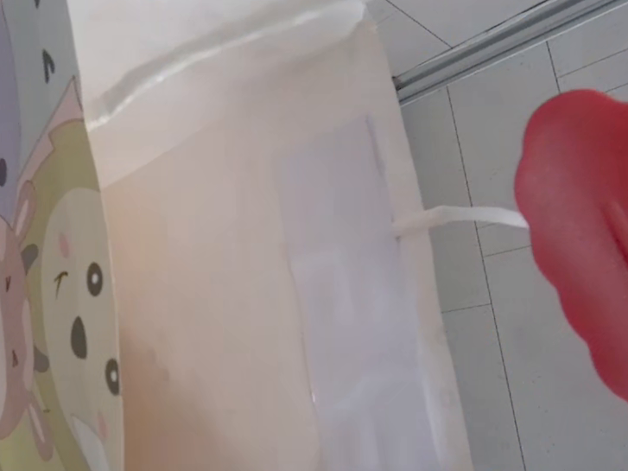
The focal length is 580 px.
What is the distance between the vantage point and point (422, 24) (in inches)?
34.02

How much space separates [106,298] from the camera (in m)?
0.089

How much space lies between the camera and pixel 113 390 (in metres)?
0.087

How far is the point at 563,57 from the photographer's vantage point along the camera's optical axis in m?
0.906

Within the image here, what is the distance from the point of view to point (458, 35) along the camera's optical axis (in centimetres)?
90.4

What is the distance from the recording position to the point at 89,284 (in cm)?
9.3

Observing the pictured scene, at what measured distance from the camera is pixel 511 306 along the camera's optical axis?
2.914ft

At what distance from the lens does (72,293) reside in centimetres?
9.6

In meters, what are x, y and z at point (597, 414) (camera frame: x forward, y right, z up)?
(0.818, 0.309, -0.199)

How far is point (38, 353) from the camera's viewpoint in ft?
0.338
